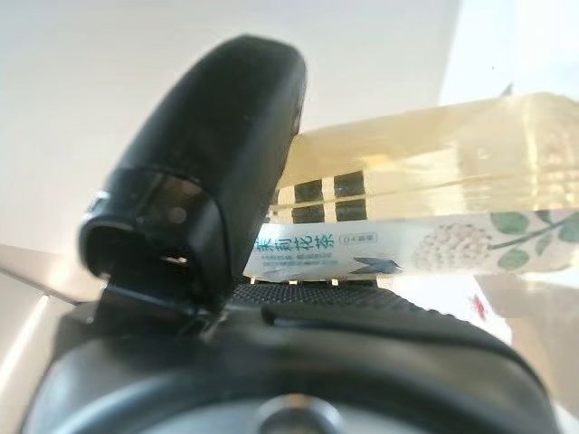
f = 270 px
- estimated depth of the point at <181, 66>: 20.8cm
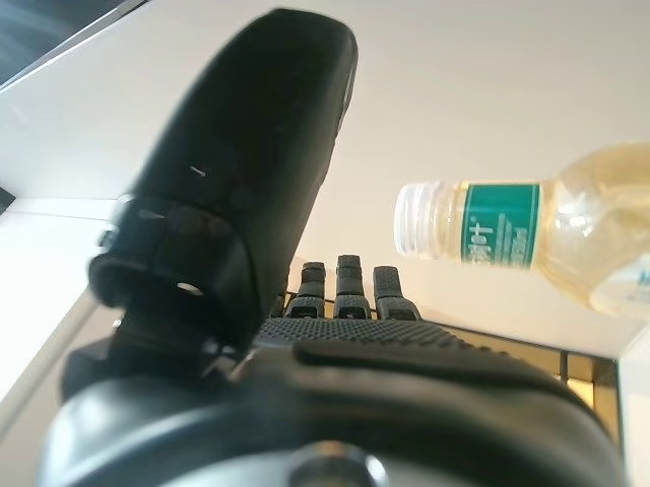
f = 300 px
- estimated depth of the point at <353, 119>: 27.3cm
